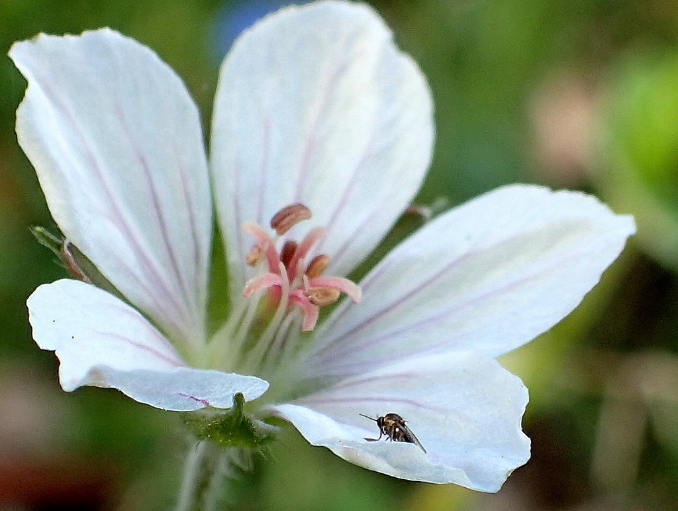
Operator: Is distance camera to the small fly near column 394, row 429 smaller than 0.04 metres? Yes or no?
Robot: No
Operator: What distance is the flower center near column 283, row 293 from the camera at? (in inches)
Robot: About 2.5 inches
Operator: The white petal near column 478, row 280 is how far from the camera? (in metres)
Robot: About 0.065 metres
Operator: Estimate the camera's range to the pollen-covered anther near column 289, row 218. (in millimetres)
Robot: About 64 millimetres
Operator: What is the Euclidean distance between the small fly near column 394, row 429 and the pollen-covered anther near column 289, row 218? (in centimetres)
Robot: About 1.2 centimetres
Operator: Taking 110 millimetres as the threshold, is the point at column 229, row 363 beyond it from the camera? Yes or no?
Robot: No
